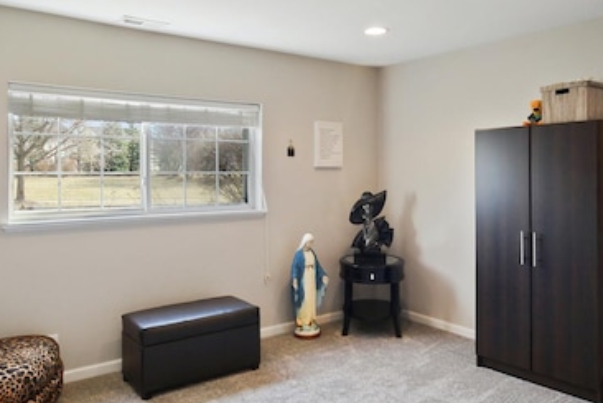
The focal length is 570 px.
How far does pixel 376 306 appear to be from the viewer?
4949mm

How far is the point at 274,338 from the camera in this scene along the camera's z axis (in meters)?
4.67

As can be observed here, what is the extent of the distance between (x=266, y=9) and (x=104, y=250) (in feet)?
6.26

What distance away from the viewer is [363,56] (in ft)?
16.2

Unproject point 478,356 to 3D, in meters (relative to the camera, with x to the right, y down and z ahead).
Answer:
(1.26, 1.10, 3.95)

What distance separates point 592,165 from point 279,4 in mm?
2059

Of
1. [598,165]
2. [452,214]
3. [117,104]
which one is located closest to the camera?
[598,165]

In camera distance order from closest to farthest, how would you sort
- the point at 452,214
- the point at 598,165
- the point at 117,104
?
1. the point at 598,165
2. the point at 117,104
3. the point at 452,214

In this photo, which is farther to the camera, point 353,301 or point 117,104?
point 353,301

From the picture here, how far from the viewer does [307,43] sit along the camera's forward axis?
4.44 meters

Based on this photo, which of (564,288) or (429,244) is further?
(429,244)

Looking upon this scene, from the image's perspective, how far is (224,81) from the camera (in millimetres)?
4457

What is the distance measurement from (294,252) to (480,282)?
1.62 m

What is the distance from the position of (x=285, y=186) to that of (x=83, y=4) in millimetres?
2058

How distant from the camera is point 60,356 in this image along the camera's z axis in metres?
3.48

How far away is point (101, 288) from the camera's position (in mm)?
3854

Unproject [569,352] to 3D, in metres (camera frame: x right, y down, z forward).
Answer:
(1.64, 0.93, 3.41)

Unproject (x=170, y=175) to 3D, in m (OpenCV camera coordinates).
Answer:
(-0.98, -0.19, 4.33)

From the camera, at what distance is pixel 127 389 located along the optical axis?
11.7ft

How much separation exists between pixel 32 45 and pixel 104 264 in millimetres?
1448

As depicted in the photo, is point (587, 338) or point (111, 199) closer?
point (587, 338)

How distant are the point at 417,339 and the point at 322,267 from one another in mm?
1052

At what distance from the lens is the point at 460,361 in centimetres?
405
